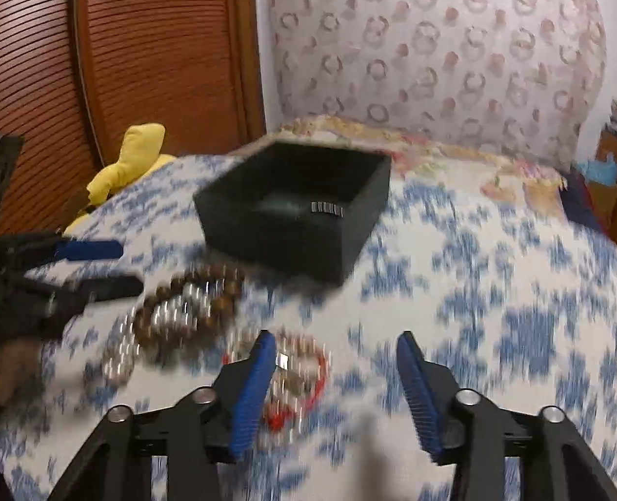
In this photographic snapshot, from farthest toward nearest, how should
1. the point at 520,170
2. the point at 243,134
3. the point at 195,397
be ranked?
the point at 243,134 > the point at 520,170 > the point at 195,397

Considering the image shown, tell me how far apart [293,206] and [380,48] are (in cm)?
189.4

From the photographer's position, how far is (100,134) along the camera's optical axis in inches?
27.08

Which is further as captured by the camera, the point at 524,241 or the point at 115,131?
the point at 115,131

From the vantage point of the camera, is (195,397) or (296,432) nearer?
(195,397)

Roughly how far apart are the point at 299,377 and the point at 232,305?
64 mm

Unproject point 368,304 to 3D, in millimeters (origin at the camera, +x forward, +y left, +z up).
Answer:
(199, -41, -37)

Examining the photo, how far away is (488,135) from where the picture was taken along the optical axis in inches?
64.12

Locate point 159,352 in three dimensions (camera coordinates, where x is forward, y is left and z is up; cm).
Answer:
(17.4, 10.0, -6.5)

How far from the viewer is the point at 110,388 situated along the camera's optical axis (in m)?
0.16

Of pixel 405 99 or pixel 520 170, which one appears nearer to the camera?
pixel 520 170

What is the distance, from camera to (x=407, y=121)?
1847 mm

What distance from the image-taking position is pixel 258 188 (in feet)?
0.98

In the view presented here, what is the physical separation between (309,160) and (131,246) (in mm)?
210

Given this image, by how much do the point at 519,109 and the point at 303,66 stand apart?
152.1 centimetres

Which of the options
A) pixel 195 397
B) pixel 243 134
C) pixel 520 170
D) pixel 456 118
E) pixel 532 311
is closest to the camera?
pixel 195 397

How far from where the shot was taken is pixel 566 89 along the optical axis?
113.5 centimetres

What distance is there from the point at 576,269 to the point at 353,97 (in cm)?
202.9

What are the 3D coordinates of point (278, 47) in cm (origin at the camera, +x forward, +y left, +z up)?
(187.2, 25.7, 152.4)

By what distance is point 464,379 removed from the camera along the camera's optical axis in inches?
5.73

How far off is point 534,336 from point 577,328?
1.83 inches

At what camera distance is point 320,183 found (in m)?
0.31

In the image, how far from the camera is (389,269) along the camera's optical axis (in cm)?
22.4
